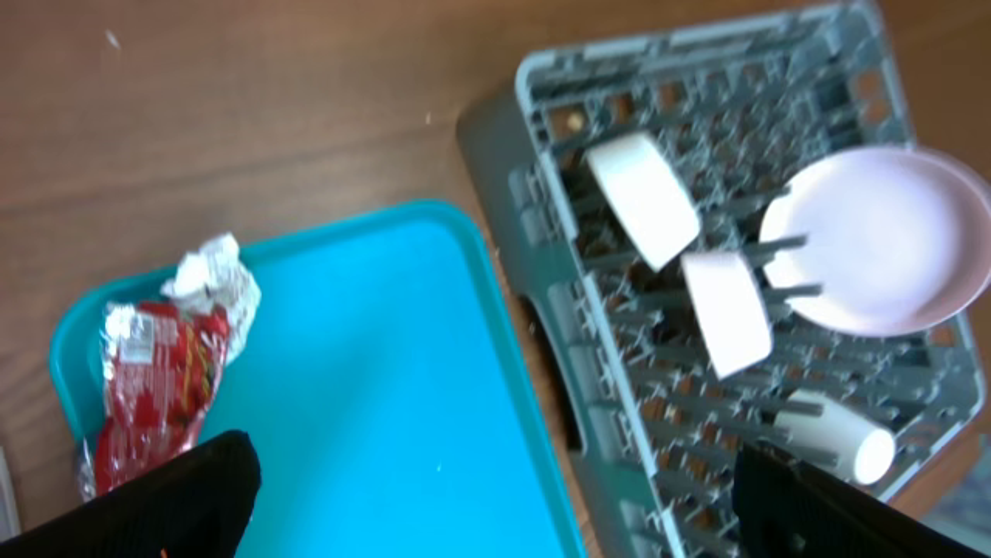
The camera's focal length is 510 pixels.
<question>Would a small pan to the right move the red snack wrapper closer to the edge of the picture?</question>
<answer>yes</answer>
<question>Would a person facing the camera need to reach to their left to get the red snack wrapper?</question>
<answer>no</answer>
